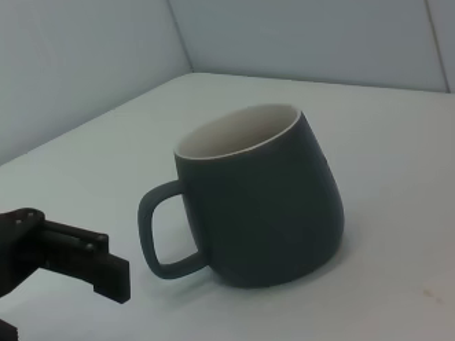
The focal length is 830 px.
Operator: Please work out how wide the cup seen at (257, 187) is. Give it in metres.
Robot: I'd say 0.121 m.
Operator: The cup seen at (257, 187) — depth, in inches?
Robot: 18.4 in or so.
